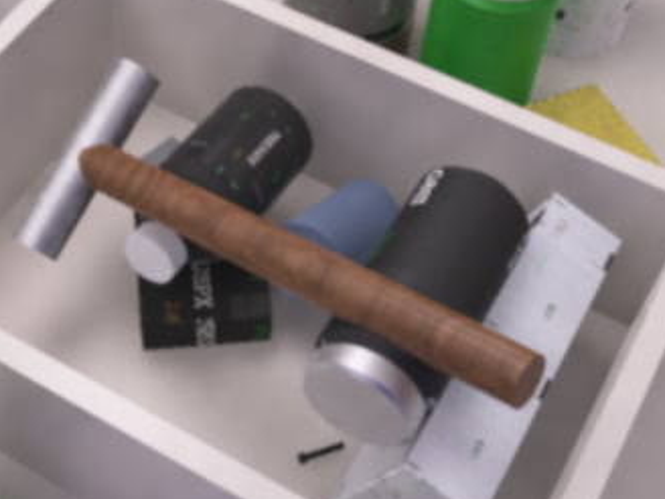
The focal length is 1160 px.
Question: distance camera the box seen at (469, 422)
Answer: About 20.8 inches.

Question: Taking 10 inches as the threshold, is the bottle seen at (230, 167) beyond it from the camera?
Answer: Yes.

Question: Does the spot at pixel (542, 86) or the spot at pixel (19, 90) sit farther from the camera?
Answer: The spot at pixel (542, 86).

Question: distance from camera to the spot at pixel (19, 191)?
Answer: About 27.3 inches.

Question: How far is the spot at pixel (538, 471) from me, looking through this camera?
Answer: About 24.5 inches.

